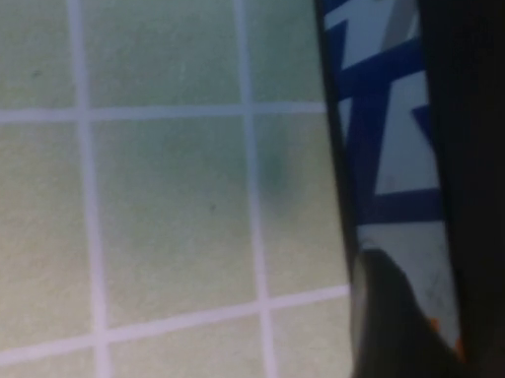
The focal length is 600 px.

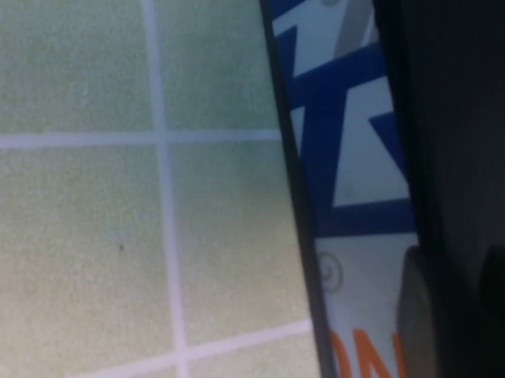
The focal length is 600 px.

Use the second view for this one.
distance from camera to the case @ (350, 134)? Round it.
The case @ (350, 134) has a depth from the camera of 12 centimeters.
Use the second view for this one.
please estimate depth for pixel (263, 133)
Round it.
In camera coordinates, pixel (263, 133) has a depth of 15 centimeters.
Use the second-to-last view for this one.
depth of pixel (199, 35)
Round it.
The range from the camera to pixel (199, 35) is 14 centimeters.
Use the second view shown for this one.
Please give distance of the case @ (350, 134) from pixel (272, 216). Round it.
In the real scene, the case @ (350, 134) and pixel (272, 216) are separated by 3 centimeters, point to point.
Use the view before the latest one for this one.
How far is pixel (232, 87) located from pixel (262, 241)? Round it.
The vector from pixel (232, 87) to pixel (262, 241) has a length of 4 centimeters.
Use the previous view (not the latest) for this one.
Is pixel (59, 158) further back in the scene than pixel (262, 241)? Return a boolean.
False
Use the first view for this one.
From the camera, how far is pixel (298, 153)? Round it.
Looking through the camera, pixel (298, 153) is about 15 centimeters away.
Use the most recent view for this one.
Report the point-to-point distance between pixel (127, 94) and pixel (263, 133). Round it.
The straight-line distance between pixel (127, 94) and pixel (263, 133) is 4 centimeters.
